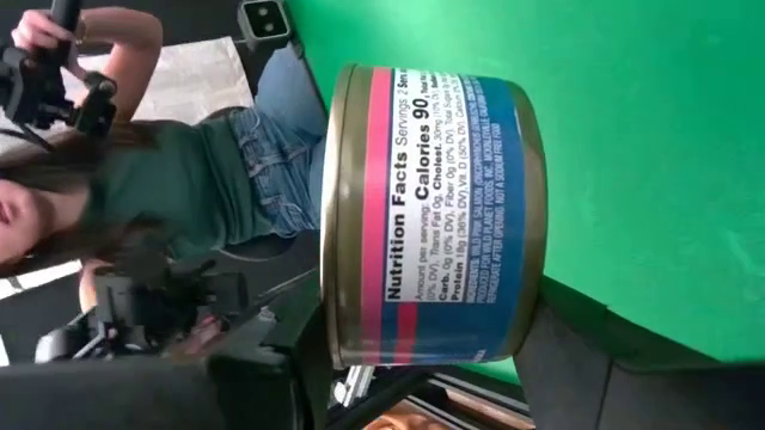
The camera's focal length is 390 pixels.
From one end to the other, the can at (x=434, y=191) is roughly 2.7 in.
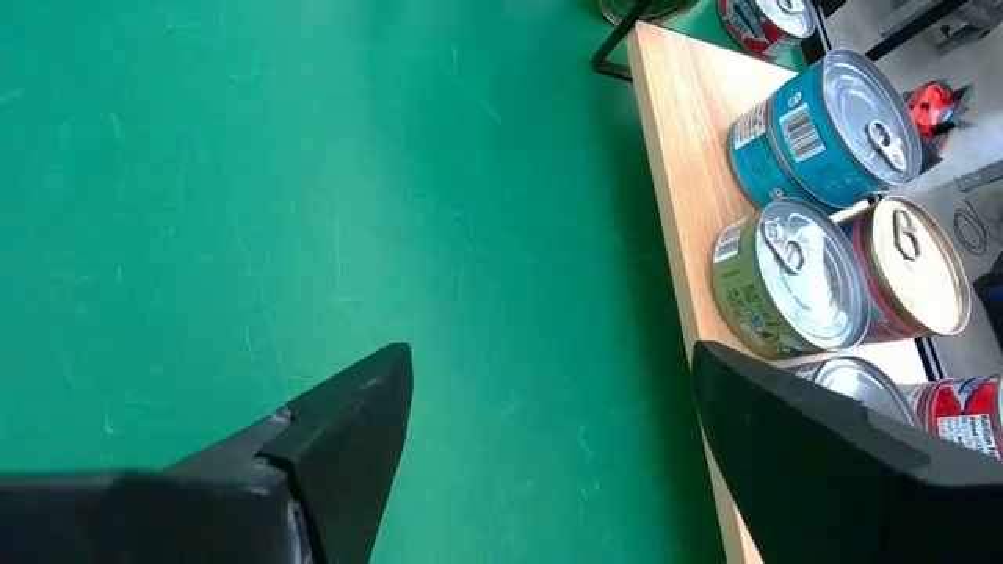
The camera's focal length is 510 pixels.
From one end to the other, the round can at (x=831, y=130) is roughly 4.2 in.
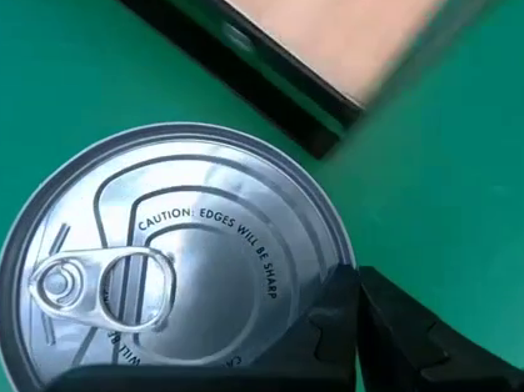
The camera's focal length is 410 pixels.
From one end to the other, the silver pull-tab lid at (x=66, y=290) is roughly 1.4 in.
